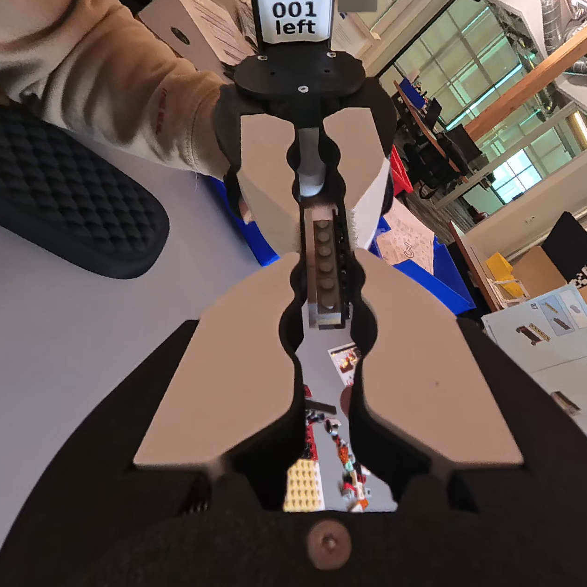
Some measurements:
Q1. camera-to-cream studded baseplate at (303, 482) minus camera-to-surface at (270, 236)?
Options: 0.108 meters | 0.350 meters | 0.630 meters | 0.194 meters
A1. 0.194 meters

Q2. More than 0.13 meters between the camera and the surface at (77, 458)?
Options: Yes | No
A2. No

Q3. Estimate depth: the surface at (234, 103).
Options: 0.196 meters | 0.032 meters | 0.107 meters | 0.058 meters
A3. 0.196 meters

